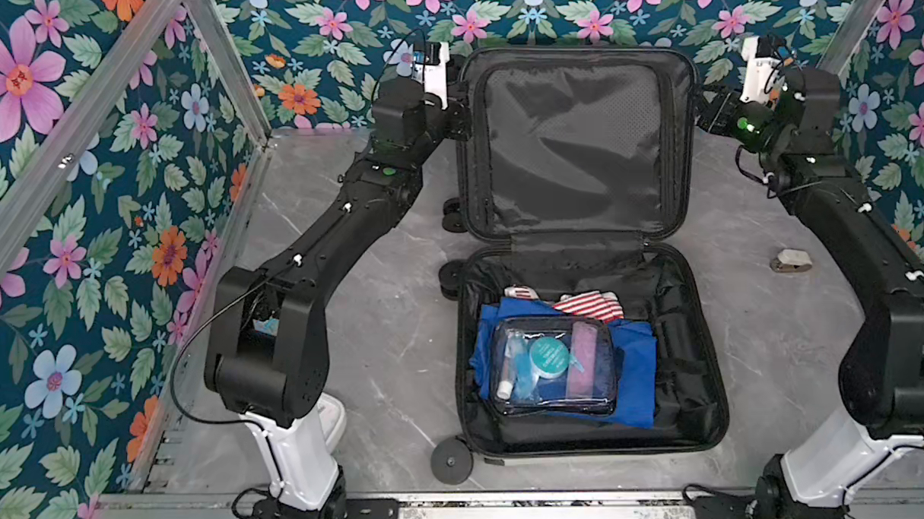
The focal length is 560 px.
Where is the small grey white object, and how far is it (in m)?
(782, 261), 0.990 m
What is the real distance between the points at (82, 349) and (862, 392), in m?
0.93
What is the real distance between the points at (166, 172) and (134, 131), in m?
0.10
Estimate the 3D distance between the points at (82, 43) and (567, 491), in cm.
91.2
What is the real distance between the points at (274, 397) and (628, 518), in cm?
53.9
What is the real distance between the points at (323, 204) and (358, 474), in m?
0.51
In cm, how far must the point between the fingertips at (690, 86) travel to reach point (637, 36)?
27.3
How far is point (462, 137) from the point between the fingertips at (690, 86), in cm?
36.0
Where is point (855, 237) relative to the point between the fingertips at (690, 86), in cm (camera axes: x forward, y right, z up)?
-29.9, 6.0, -20.2
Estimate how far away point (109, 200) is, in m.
0.80
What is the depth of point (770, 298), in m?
0.98
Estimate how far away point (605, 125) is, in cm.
89.9
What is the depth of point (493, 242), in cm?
92.7
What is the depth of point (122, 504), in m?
0.78
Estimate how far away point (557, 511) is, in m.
0.78
